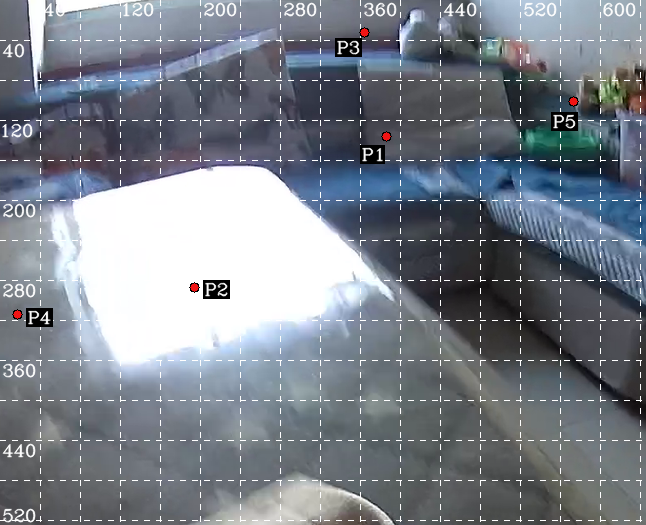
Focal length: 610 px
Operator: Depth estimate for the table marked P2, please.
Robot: 41 cm
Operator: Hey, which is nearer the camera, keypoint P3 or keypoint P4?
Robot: keypoint P4
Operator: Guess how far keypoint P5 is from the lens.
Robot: 222 cm
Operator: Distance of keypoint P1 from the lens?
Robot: 219 cm
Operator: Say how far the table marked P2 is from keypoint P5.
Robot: 219 cm
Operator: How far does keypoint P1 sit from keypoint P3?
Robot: 103 cm
